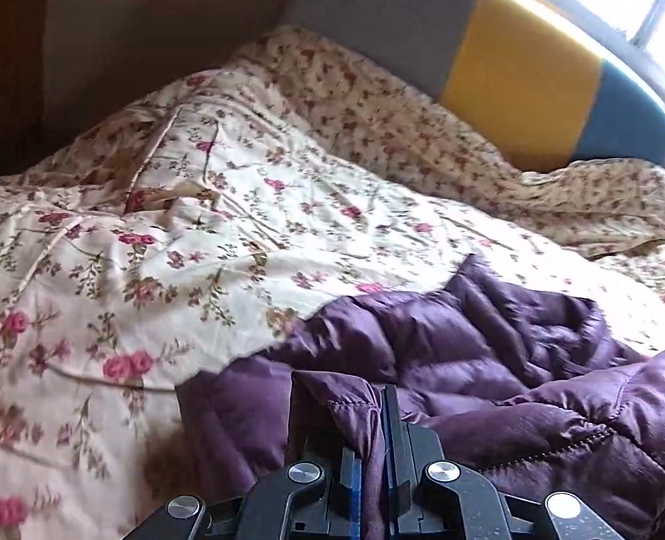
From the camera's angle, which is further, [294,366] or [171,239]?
[171,239]

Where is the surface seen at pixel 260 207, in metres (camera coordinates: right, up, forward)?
(-0.078, 0.069, 0.415)

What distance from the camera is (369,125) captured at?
30.10 inches

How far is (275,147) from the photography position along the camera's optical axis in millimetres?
516

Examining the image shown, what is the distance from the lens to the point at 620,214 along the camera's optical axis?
84.6cm

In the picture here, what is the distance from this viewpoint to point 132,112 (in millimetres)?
501

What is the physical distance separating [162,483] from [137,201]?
0.917 ft

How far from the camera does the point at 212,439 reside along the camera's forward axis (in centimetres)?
15.3

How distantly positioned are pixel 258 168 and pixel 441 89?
19.82 inches

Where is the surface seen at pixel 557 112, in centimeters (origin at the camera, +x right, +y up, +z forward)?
(52.3, 39.1, 75.8)

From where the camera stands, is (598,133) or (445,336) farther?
(598,133)

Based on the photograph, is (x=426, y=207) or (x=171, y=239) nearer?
(x=171, y=239)

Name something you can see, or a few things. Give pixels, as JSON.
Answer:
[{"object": "purple puffer jacket", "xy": [528, 385]}]

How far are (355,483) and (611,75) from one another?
1.104 meters

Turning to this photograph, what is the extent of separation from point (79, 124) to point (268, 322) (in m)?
1.430

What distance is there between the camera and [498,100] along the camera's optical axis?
2.451 ft

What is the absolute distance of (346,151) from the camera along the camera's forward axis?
2.536 ft

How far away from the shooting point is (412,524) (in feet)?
0.199
